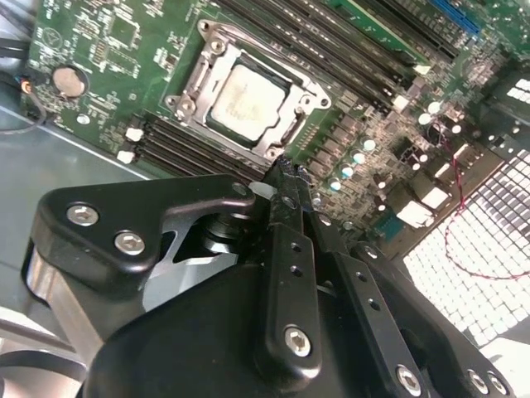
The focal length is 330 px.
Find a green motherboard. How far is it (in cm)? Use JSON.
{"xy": [376, 65], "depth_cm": 21.7}
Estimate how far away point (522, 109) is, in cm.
20.0
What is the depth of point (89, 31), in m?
0.212
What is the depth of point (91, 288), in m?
0.067
